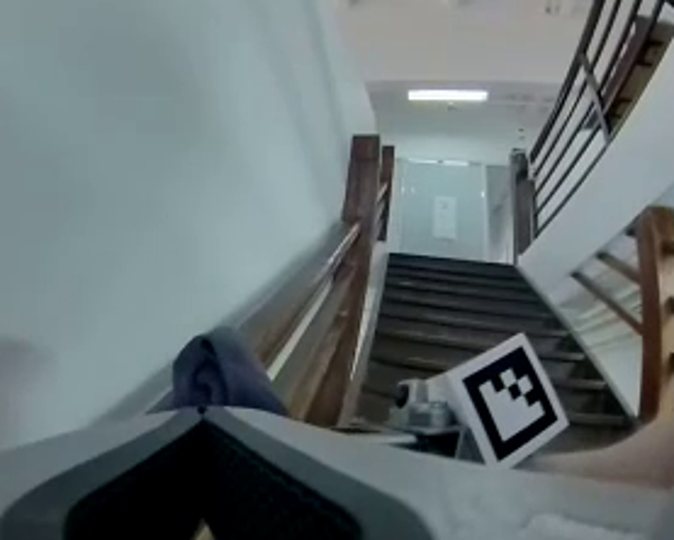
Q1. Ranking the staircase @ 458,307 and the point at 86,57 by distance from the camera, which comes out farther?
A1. the staircase @ 458,307

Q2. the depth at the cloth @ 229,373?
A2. approximately 0.210 m

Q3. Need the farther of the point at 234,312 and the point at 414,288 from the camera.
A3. the point at 414,288

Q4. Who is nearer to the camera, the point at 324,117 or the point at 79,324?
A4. the point at 79,324

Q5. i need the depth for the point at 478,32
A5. approximately 3.807 m

